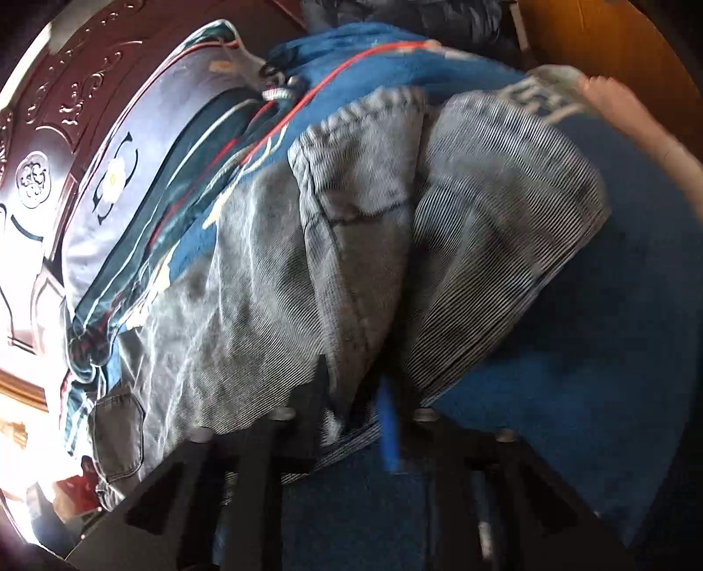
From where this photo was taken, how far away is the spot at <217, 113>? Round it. About 26 cm.
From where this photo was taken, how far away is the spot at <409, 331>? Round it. Somewhere near 11 cm.
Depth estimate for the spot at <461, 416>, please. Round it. The camera is 10 cm from the spot at <461, 416>.
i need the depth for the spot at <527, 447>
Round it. I'd estimate 6 cm.
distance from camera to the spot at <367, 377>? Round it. Somewhere near 11 cm.
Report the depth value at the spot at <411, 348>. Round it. Approximately 11 cm.
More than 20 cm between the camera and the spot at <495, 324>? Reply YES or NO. NO
